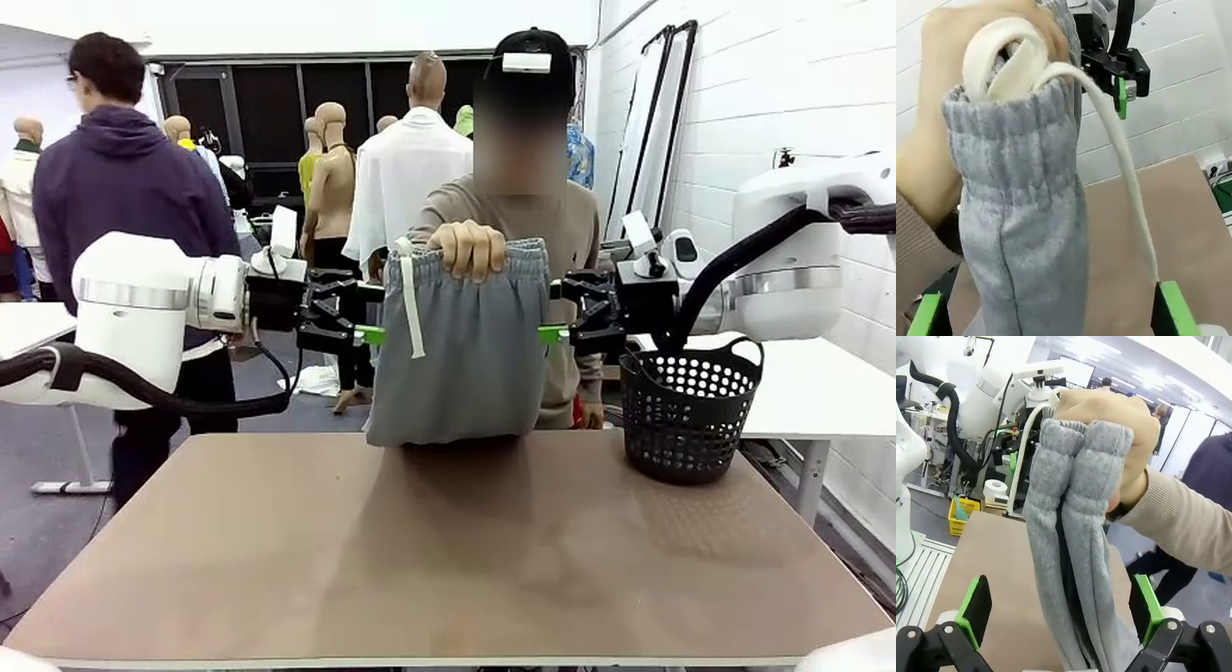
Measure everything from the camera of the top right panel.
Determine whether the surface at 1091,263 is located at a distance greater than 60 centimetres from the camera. yes
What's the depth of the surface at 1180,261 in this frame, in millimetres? 644 millimetres
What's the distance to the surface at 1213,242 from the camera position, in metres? 0.646 metres
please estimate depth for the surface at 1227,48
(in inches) 65.1 inches
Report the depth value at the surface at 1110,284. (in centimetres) 66.3 centimetres
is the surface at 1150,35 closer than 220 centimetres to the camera yes
